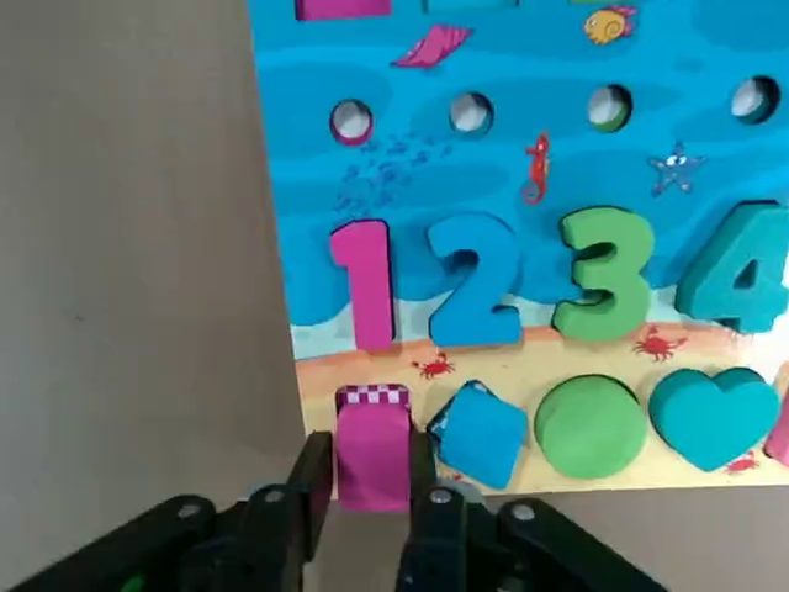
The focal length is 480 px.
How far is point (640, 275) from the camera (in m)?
0.145
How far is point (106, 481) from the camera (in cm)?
17.7
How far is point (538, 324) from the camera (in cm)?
15.1
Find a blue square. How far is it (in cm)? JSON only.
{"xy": [483, 433], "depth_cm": 15.5}
